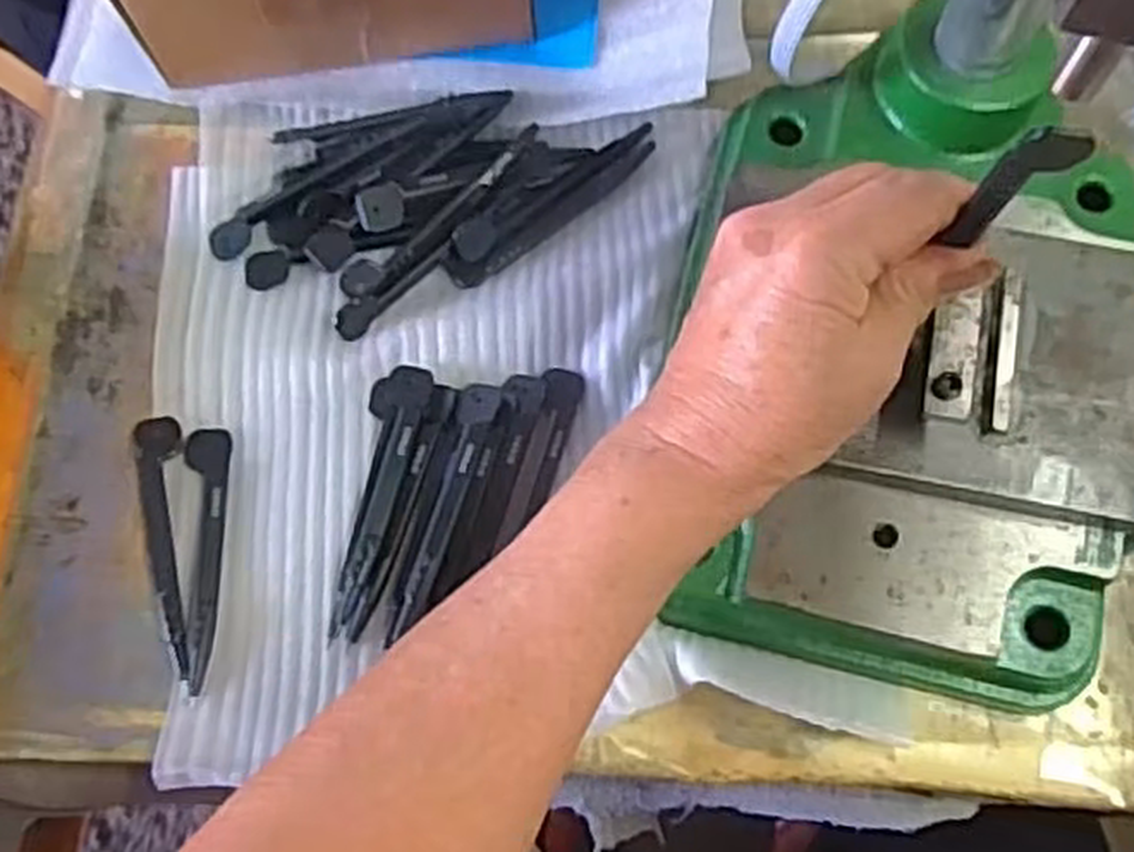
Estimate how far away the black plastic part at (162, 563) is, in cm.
41.6
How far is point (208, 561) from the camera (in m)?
0.410
